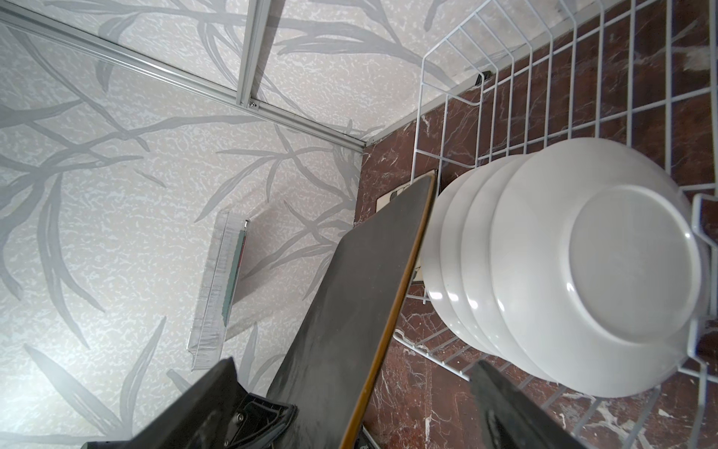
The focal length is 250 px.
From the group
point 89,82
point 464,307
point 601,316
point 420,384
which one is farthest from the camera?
point 89,82

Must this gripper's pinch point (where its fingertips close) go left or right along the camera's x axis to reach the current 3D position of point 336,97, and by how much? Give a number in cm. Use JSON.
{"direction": "left", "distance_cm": 3.3}

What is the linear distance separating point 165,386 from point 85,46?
785 millimetres

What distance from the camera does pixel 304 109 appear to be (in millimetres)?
745

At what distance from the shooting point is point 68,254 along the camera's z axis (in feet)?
1.867

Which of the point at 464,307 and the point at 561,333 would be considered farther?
the point at 464,307

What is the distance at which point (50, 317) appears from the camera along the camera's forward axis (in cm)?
55.5

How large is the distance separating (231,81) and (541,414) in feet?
2.635

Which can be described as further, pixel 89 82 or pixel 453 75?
pixel 89 82

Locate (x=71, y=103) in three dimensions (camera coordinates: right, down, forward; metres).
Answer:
(-0.632, -0.264, 0.573)

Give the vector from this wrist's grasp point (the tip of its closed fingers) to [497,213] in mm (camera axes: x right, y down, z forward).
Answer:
(122, -60, 111)

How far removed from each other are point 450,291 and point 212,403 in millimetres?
216

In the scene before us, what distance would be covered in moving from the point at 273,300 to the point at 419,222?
69.9 cm

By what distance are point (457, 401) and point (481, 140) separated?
0.412 meters

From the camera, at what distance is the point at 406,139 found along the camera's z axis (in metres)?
0.647

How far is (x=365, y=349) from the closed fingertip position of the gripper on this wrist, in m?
0.068

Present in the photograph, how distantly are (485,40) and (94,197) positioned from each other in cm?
87.4

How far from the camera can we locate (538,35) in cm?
39.3

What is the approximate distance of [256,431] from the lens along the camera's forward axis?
22.7 cm

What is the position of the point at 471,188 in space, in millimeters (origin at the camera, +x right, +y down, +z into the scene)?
(118, -35, 245)

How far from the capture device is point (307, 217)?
2.706 feet

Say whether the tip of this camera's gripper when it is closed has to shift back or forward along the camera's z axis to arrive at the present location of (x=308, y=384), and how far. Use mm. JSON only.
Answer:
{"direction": "forward", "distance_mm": 120}

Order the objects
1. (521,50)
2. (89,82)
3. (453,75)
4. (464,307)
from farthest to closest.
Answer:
(89,82) > (453,75) > (521,50) > (464,307)

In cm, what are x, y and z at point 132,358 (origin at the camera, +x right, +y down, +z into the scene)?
(-53.4, 30.3, 62.0)

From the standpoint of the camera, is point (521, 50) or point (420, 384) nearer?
point (521, 50)

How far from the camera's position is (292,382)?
25.4 centimetres

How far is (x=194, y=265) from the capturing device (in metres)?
0.682
